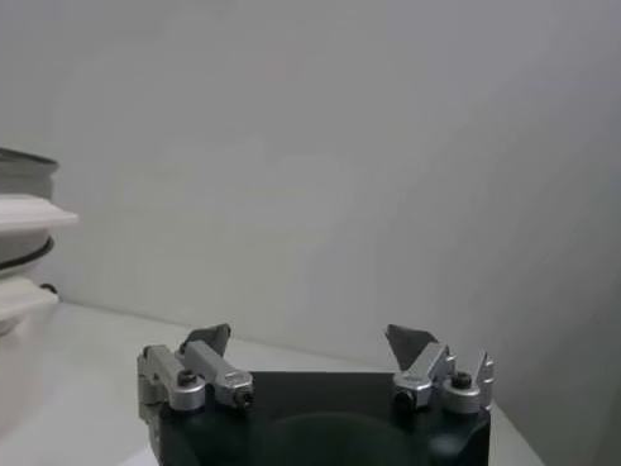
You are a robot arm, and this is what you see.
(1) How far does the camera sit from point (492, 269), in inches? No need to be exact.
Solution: 22
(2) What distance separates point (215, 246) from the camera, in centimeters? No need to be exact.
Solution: 59
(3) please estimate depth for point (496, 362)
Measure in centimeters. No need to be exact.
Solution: 59
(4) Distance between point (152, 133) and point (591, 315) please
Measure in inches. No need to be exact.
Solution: 26
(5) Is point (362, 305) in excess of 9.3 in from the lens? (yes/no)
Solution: yes
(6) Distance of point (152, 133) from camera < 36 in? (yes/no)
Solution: yes
